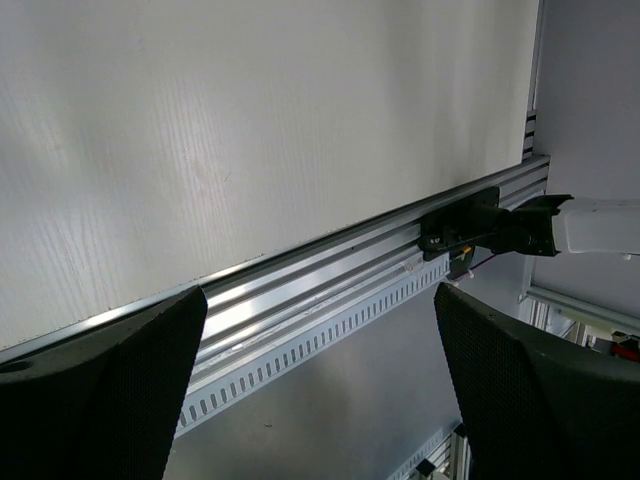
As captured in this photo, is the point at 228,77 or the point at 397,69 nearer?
the point at 228,77

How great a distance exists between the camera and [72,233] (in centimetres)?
27.8

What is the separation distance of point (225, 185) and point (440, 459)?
2.454 feet

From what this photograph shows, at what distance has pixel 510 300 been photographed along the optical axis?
2.706 ft

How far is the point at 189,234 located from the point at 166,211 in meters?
0.029

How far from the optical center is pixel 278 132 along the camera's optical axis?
14.46 inches

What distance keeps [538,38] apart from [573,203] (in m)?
0.376

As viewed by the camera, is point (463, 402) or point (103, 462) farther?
point (463, 402)

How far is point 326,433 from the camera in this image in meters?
0.528

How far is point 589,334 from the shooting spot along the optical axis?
126.0 cm

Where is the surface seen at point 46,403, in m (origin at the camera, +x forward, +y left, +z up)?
(0.065, 0.047, -0.027)

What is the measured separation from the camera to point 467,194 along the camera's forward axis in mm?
607

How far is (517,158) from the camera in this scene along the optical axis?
2.282 feet

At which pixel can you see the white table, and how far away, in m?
(250,120), 0.346 m

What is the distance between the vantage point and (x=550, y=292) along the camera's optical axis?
0.846 metres

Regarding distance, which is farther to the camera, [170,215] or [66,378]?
[170,215]

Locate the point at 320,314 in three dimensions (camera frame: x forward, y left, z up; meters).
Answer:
(0.464, 0.004, -0.084)

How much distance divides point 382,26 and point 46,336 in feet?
1.392
